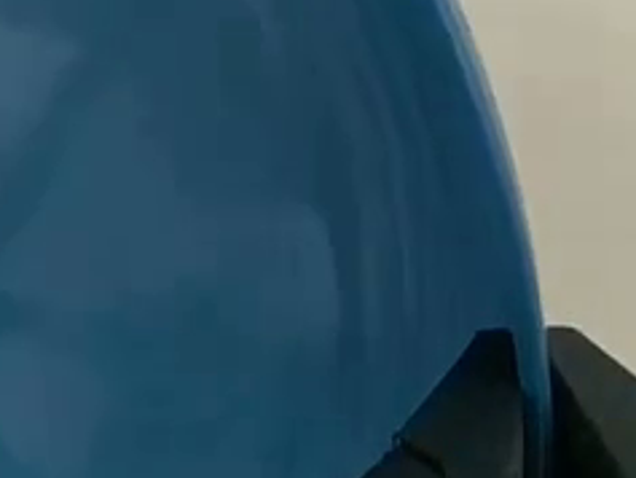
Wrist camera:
Q: Guess how far point [452, 465] is from the lens. (Unit: cm) Tell me briefly.
A: Seen from the camera, point [452, 465] lies at a depth of 6.8 centimetres.
Q: Guess how far point [546, 162] is from the lens. (Unit: cm) Tell me briefly.
A: Seen from the camera, point [546, 162] lies at a depth of 21.7 centimetres.
Q: Guess how far point [65, 345] is from the lens. (Unit: cm) Tell me briefly.
A: Seen from the camera, point [65, 345] lies at a depth of 15.5 centimetres.
Q: Guess how far point [406, 202] is from the lens. (Unit: cm) Tell me briefly.
A: Seen from the camera, point [406, 202] lies at a depth of 11.6 centimetres.
Q: Guess how far point [299, 363] is from the lens. (Unit: cm) Tell me briefly.
A: Seen from the camera, point [299, 363] lies at a depth of 13.6 centimetres.
Q: Guess how far point [264, 38] is from the lens. (Unit: cm) Tell me briefly.
A: Seen from the camera, point [264, 38] lies at a depth of 12.3 centimetres.
Q: What's the distance between point [406, 202] and point [546, 162] in cm? Tell me briefly.
A: The distance of point [406, 202] from point [546, 162] is about 11.2 centimetres.
Q: Please estimate how far point [65, 345] lies from point [264, 38]. (Unit: cm) Tell me briefly.
A: distance from point [65, 345] to point [264, 38] is roughly 6.6 centimetres
